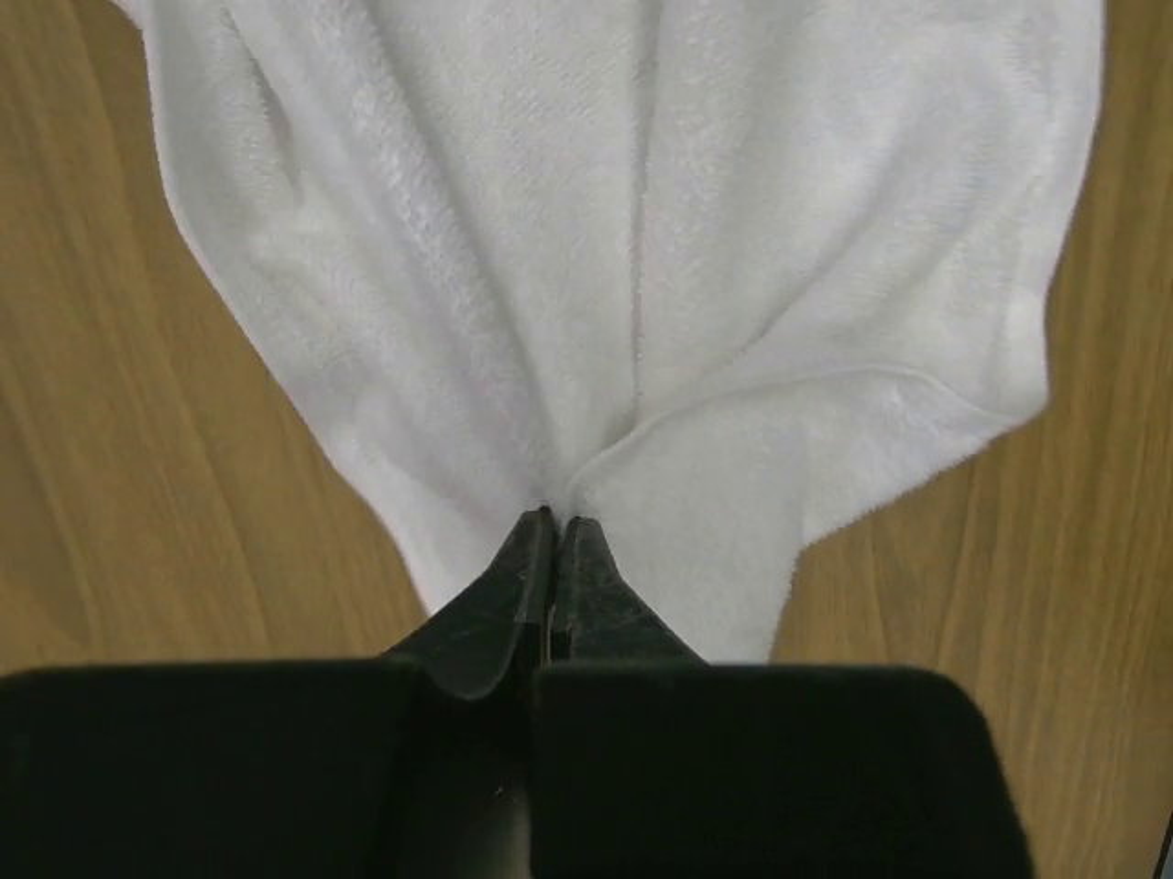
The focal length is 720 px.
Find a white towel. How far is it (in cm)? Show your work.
Position in the image: (686, 273)
Edges: (246, 330), (1041, 330)
Size in pixels = 1041 - 246 = 795 px
True size ≈ 21.3 cm
Distance from the camera = focal length × true size / size in pixels = 720 × 21.3 / 795 = 19.3 cm
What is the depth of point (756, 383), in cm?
19.1
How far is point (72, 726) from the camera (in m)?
0.032
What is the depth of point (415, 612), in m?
0.240
